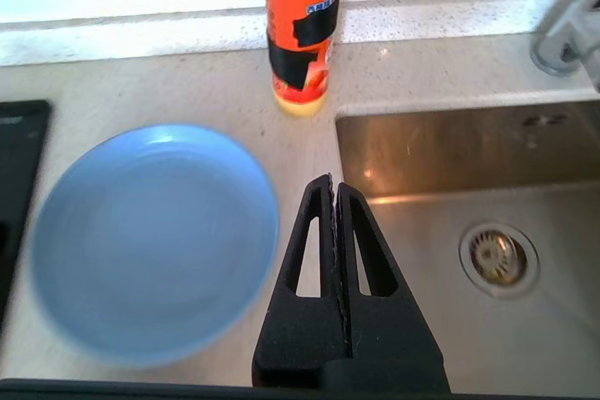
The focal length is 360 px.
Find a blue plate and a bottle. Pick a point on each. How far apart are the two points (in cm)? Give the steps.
Blue plate: pixel (154, 234), depth ≈ 31.4 cm
Bottle: pixel (300, 18), depth ≈ 26.7 cm
Offset across the image ≈ 20.6 cm
Depth offset = 31.4 - 26.7 = 4.7 cm
Straight-line distance = sqrt(offset across the image^2 + depth offset^2) = sqrt(20.6^2 + 4.7^2) = 21.1 cm
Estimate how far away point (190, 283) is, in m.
0.295
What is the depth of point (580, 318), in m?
0.482
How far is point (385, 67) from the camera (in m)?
0.402
